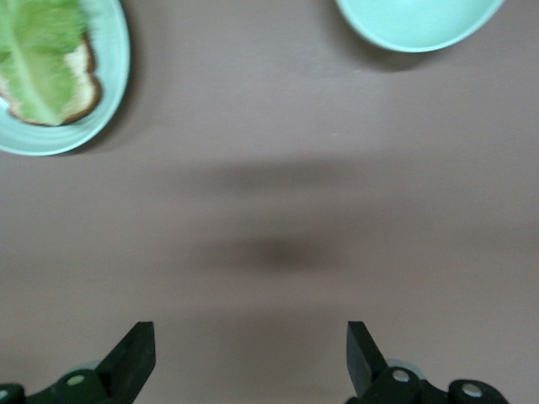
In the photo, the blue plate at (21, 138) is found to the left of the gripper.
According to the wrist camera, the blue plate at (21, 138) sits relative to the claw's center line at 114 mm up.
